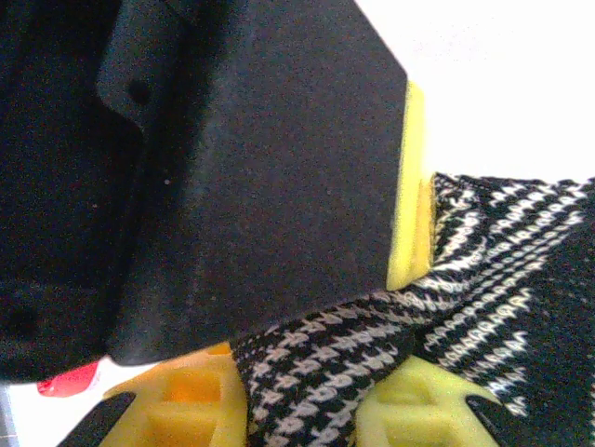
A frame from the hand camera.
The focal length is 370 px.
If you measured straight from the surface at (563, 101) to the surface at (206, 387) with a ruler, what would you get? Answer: Somewhere around 102 mm.
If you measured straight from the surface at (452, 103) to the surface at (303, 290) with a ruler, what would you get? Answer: Somewhere around 80 mm.
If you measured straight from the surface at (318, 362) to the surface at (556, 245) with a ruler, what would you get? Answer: Somewhere around 56 mm.
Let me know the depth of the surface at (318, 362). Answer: 61 mm, roughly.
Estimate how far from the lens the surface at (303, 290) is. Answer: 49 mm or so.
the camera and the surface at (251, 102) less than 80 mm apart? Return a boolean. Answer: true
